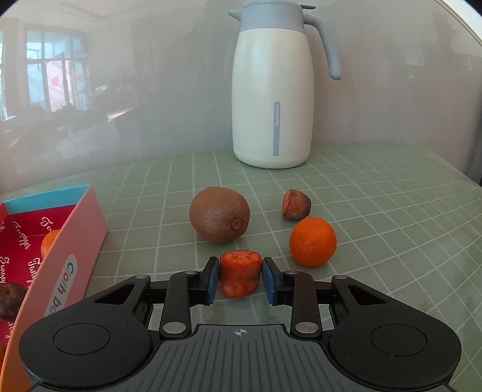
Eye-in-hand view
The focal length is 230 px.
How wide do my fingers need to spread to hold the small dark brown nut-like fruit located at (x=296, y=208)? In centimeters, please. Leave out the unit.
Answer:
2.8
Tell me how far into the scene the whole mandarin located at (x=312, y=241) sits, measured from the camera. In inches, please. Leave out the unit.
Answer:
6.3
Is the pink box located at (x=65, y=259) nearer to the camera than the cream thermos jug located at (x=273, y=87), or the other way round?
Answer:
pink box
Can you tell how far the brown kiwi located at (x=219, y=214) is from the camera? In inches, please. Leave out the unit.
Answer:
7.0
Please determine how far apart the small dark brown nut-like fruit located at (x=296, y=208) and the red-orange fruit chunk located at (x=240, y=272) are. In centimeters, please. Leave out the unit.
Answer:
9.9
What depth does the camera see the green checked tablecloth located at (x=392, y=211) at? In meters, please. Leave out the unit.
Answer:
0.232
